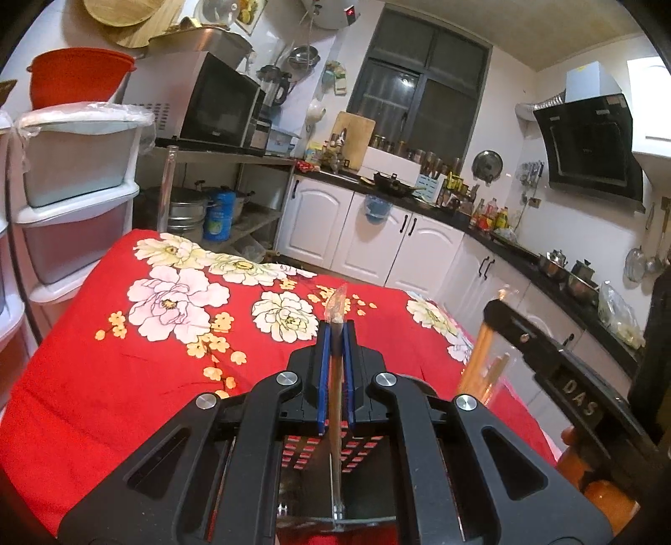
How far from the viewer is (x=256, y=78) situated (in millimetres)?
907

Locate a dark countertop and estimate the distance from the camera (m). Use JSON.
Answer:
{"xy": [462, 224], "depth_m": 1.669}

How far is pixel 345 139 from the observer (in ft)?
5.878

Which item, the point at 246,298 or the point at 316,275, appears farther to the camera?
the point at 316,275

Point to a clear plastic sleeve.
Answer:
[335,310]

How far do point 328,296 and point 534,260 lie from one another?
3.872 feet

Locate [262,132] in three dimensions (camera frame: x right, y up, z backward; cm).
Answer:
(-31.4, 58.7, -98.4)

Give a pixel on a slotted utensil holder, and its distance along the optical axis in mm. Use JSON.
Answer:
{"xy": [370, 482], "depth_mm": 150}

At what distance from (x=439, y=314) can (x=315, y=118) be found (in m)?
1.784

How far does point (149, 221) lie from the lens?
23.85 inches

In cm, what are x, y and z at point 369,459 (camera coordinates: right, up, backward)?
(2.8, -15.7, -16.7)

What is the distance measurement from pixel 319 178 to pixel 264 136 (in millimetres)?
631

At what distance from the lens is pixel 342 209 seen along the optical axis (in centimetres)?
165.9

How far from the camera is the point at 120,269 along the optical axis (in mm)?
326

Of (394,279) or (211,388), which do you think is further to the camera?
(394,279)

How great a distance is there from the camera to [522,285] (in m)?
0.921

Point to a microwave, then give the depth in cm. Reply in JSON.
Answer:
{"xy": [218, 105], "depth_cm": 60.8}

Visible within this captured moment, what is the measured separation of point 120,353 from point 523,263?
1335 mm

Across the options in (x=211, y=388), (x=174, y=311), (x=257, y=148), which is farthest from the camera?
(x=257, y=148)

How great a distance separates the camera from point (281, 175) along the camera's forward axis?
1601 mm

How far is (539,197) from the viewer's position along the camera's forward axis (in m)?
1.487
